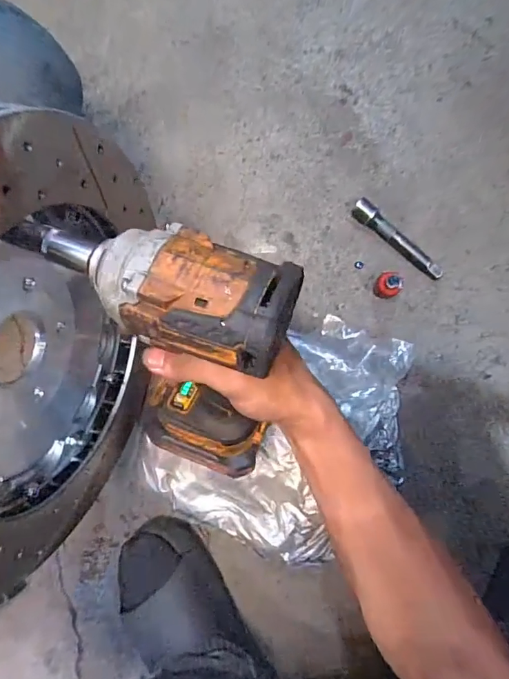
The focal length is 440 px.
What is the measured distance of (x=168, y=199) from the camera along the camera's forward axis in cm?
54.2

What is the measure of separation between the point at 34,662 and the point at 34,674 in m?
0.015

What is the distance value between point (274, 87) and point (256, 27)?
0.248ft

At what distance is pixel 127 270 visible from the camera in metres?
0.245

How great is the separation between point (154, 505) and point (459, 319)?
435mm

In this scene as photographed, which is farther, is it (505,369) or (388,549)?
(505,369)

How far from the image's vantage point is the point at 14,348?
14.87 inches

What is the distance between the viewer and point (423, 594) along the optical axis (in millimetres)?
301

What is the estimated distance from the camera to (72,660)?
57.5cm

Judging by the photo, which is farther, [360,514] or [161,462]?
[161,462]

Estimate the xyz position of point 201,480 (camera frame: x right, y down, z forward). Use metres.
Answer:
(-0.060, 0.160, 0.497)

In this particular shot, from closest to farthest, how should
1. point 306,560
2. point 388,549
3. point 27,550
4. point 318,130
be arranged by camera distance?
point 388,549, point 27,550, point 306,560, point 318,130

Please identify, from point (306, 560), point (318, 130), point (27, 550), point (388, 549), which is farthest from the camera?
point (318, 130)

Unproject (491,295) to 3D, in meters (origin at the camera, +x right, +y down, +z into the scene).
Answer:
(0.260, -0.048, 0.479)

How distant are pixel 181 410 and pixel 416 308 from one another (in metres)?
0.292

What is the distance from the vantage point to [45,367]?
1.372 feet

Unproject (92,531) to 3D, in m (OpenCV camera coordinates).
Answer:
(-0.208, 0.247, 0.563)

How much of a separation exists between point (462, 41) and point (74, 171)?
444mm

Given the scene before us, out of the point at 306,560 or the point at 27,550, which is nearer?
the point at 27,550

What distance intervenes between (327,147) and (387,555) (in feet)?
1.413

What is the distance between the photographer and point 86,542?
564 mm

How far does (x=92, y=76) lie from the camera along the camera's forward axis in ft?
1.849

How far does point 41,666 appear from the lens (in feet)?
1.905
